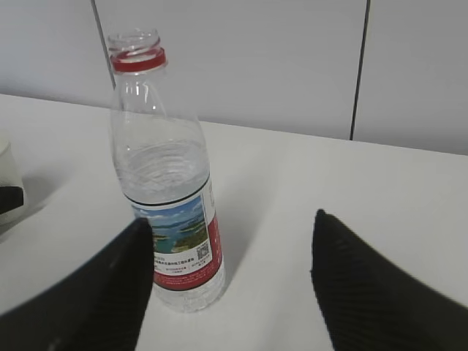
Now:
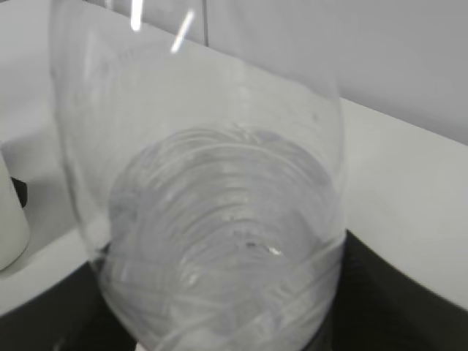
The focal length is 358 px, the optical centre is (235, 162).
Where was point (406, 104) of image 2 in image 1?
[261, 116]
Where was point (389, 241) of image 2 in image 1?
[265, 185]
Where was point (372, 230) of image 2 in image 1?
[255, 182]
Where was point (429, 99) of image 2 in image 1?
[271, 110]
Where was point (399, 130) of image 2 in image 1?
[262, 131]
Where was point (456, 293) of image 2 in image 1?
[301, 197]
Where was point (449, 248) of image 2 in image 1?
[295, 179]
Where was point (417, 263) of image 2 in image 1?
[280, 190]
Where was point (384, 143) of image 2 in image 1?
[254, 140]
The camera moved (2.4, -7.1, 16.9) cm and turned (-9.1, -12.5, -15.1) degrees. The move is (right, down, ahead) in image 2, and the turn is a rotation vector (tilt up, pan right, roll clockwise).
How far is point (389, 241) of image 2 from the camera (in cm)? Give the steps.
Match in image 1: (265, 185)
Lens distortion: small
Corrected for the turn = (265, 185) rotated by (9.1, 12.5, 15.1) degrees = (346, 146)
Shift in y = 146 − 241 = -95 px
Pixels from centre = 146 − 162 = -16 px
Depth = (focal length × move down − pixels from centre × move ahead) ÷ shift = (358 × (-7.1) − (-16) × 16.9) ÷ (-95) = (-2541.8 − (-270.4)) ÷ (-95) = -2271.4 ÷ (-95) = 23.9 cm
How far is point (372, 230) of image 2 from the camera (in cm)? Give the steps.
Match in image 1: (255, 182)
Lens distortion: small
Corrected for the turn = (255, 182) rotated by (9.1, 12.5, 15.1) degrees = (336, 140)
Shift in y = 140 − 230 = -90 px
Pixels from centre = 140 − 162 = -22 px
Depth = (focal length × move down − pixels from centre × move ahead) ÷ shift = (358 × (-7.1) − (-22) × 16.9) ÷ (-90) = (-2541.8 − (-371.8)) ÷ (-90) = -2170 ÷ (-90) = 24.1 cm
